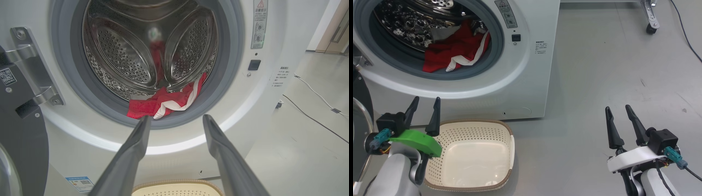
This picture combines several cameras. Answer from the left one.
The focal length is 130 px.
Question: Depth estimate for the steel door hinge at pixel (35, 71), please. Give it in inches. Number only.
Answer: 8.1

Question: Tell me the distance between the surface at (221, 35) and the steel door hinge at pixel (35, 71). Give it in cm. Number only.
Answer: 31.8

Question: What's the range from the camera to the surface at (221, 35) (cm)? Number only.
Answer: 23.2

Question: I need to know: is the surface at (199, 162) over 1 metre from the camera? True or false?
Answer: False

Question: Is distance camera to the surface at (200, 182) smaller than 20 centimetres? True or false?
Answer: False

